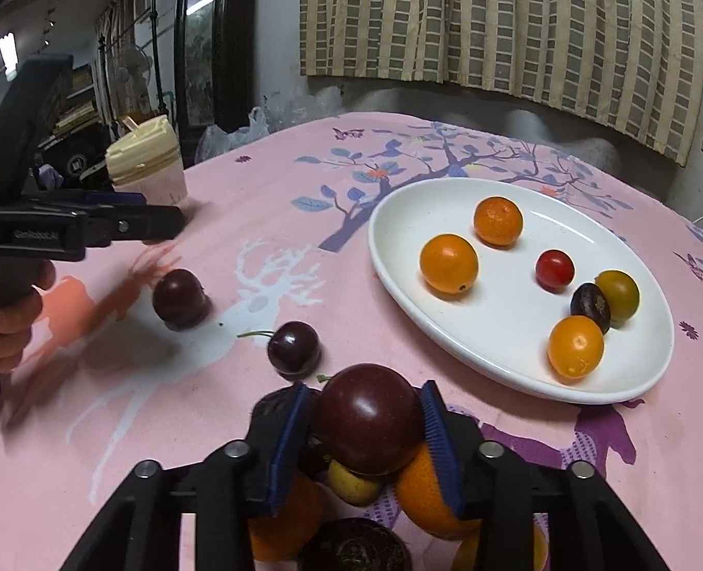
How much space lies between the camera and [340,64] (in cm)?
96.5

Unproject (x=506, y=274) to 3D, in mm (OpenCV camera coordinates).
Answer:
(119, -10, 224)

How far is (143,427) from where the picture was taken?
0.454 feet

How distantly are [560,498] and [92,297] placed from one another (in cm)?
35.0

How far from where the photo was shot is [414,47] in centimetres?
76.3

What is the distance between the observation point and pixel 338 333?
0.189m

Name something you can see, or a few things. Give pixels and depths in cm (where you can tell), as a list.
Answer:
- dark plum [367,418]: 9.6 cm
- white plate [405,288]

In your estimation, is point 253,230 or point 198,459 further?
point 253,230

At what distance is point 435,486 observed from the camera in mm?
90

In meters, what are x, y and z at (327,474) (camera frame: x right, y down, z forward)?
(-0.010, 0.077, 0.113)

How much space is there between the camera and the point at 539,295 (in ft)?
0.674

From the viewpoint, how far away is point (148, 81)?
1.530 metres

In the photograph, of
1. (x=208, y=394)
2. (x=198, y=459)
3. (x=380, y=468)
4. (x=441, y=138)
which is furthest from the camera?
(x=441, y=138)

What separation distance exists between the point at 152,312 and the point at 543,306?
0.950 ft

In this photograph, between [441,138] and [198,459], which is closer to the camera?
[198,459]

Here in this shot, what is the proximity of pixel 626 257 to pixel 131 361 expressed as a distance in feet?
1.364

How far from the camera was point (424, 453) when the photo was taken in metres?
0.101

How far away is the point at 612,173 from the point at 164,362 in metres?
1.157
